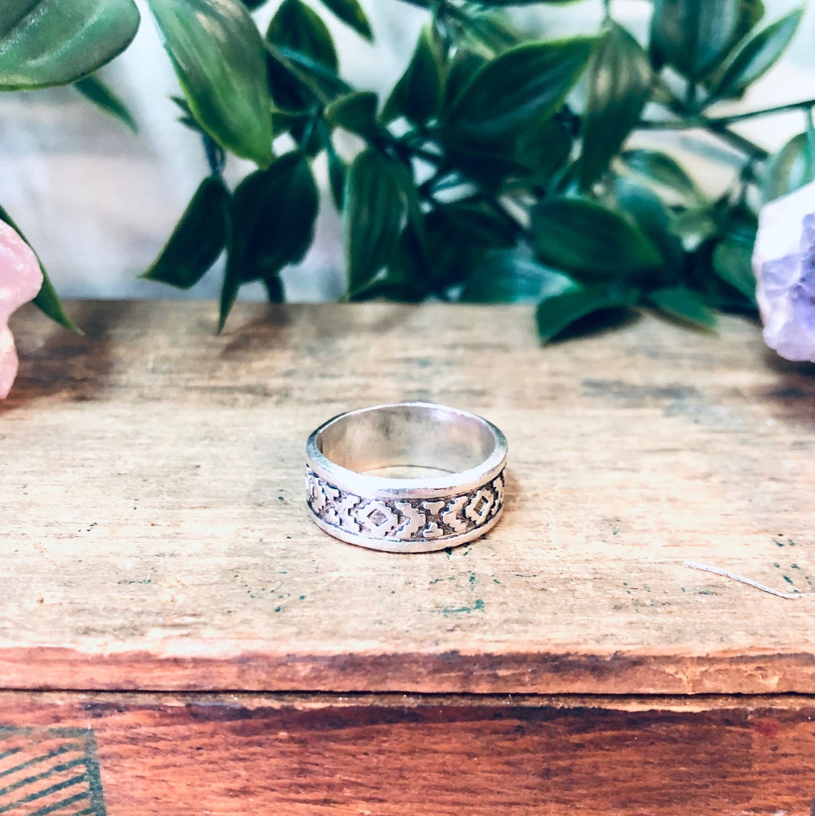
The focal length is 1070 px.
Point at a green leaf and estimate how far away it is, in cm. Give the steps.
Location: (269, 224)
Endpoints: (220, 329), (301, 153)
Size in pixels = √((301 - 220)² + (329 - 153)²) = 194 px
True size ≈ 2.9 cm
Distance from the camera = focal length · true size / size in pixels = 1070 · 2.9 / 194 = 16.0 cm
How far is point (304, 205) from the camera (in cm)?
16.0
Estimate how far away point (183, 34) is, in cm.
12.9
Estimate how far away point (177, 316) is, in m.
0.17
